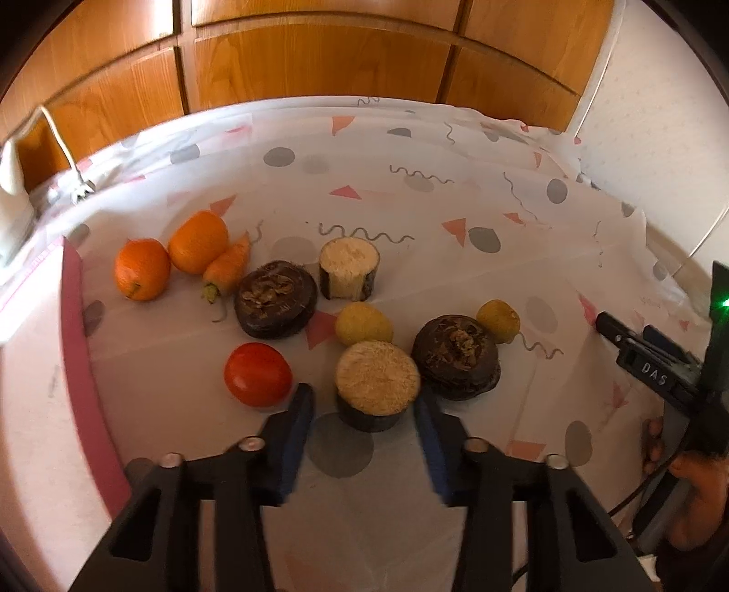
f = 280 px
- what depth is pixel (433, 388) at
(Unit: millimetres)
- 126mm.
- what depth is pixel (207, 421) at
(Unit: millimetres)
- 112mm.
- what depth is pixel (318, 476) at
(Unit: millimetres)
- 108mm.
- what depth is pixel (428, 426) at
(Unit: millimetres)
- 87mm.
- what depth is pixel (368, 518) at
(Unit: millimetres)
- 99mm.
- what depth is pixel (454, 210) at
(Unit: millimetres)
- 225mm.
